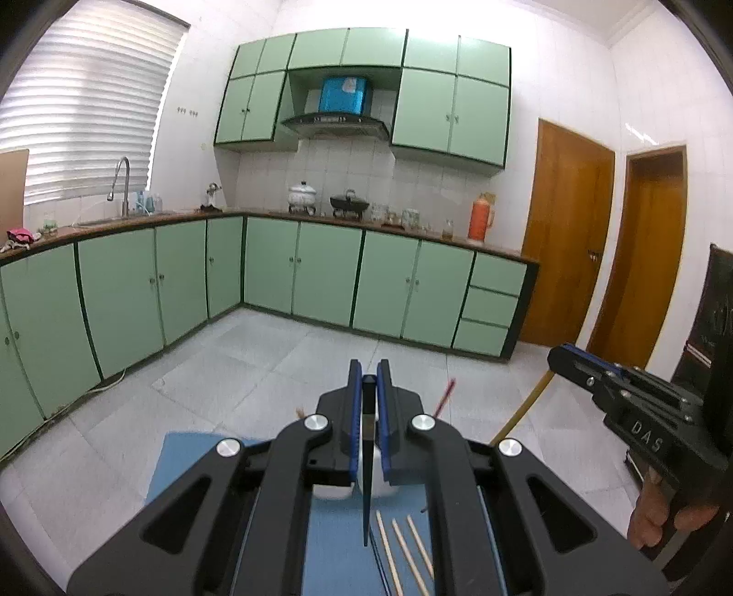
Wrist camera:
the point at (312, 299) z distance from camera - 2.0 m
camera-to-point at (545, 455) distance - 1.0 m
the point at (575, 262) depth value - 2.0 m
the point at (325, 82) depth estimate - 1.7 m
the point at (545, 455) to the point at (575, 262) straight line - 1.8 m
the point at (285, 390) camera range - 1.3 m
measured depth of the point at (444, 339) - 1.9 m
